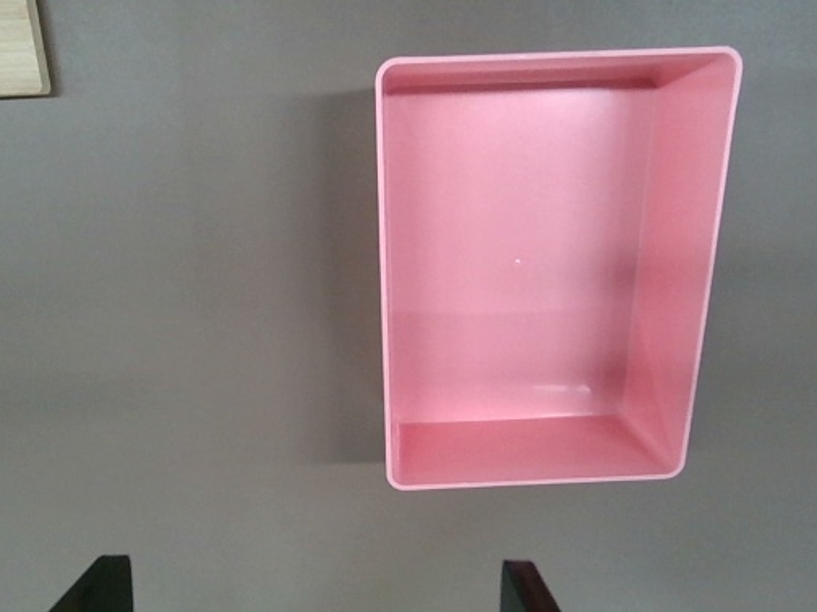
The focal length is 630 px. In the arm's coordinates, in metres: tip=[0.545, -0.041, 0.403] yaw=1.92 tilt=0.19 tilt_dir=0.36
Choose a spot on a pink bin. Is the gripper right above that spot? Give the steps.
Pink bin: pixel (551, 180)
Where the gripper would land: (345, 274)
Gap right in the picture ≈ 0.176 m
Gap up in the picture ≈ 0.079 m
Picture right, in the arm's axes = (cos(yaw), sin(yaw)) = (cos(1.92), sin(1.92)) = (-0.342, 0.940)
Picture up, in the arm's axes = (-sin(yaw), cos(yaw)) = (-0.940, -0.342)
Move = gap right * picture right + gap up * picture up = 0.176 * (-0.342, 0.940) + 0.079 * (-0.940, -0.342) = (-0.134, 0.138) m
New position = tip + move = (0.545, -0.041) + (-0.134, 0.138) = (0.411, 0.097) m
Distance to move = sqrt((-0.134)^2 + 0.138^2) = 0.192 m
Lined up (within 0.02 m)? 0.192 >= 0.02, so no
